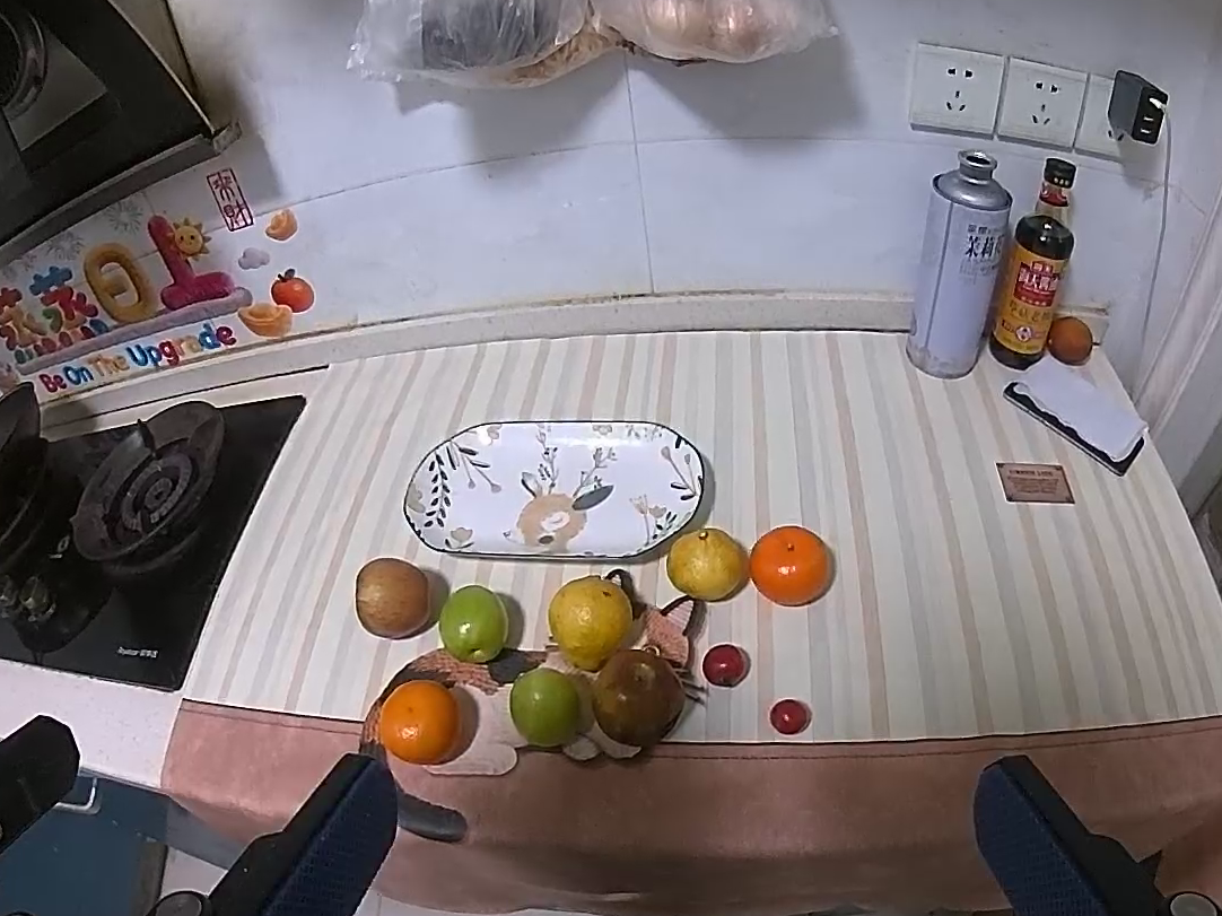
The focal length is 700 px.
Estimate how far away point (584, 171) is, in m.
0.612
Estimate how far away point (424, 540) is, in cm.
58.5
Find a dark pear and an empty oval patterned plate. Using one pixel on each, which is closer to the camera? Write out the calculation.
Dark pear: at (636, 695), depth ≈ 46.2 cm
Empty oval patterned plate: at (557, 491), depth ≈ 63.1 cm
Depths: 46.2 < 63.1
Closer: dark pear
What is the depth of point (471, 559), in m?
0.602
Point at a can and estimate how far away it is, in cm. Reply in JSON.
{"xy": [963, 280], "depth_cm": 59.9}
